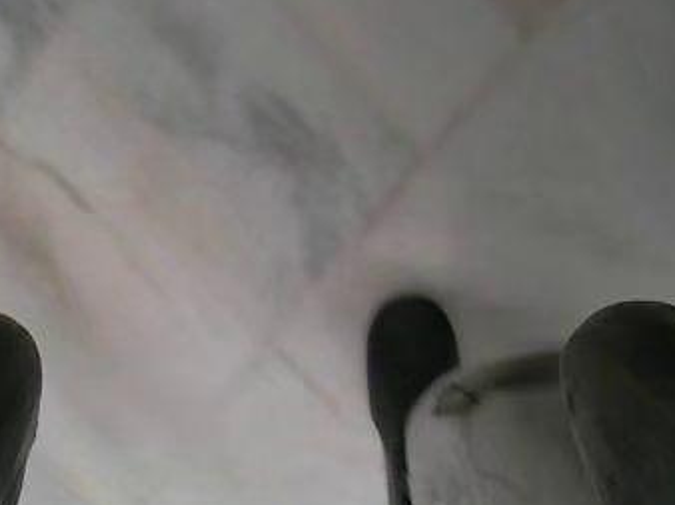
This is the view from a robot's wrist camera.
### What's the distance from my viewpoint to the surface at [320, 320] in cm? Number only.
60.2

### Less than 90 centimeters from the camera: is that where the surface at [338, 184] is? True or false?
true

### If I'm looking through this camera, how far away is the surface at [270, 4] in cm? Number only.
59.7

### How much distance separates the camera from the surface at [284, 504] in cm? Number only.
60.7

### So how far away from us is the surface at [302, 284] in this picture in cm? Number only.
60.1

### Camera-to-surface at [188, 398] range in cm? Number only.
60.2

